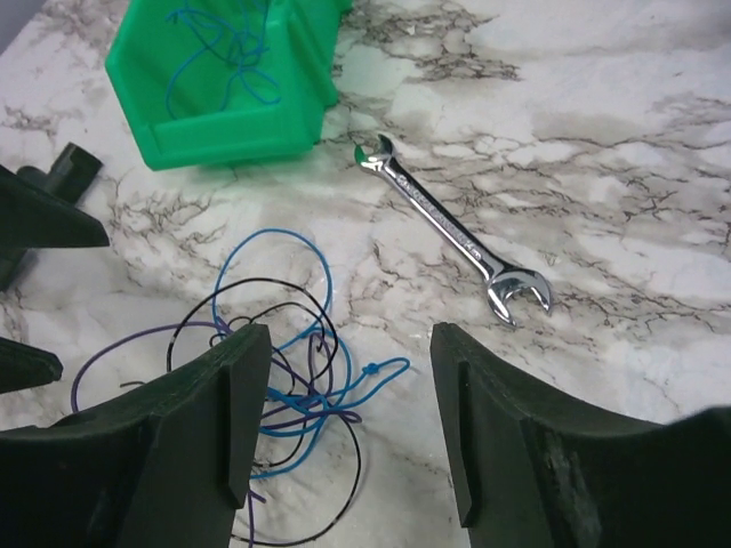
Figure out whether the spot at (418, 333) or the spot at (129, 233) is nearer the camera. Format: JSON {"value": "spot at (418, 333)"}
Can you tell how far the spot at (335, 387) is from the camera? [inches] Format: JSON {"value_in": 9.1}
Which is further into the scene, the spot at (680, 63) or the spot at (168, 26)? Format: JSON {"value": "spot at (168, 26)"}
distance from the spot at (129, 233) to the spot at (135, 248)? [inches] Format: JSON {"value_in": 0.6}
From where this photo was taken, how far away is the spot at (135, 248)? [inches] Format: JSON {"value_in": 12.4}
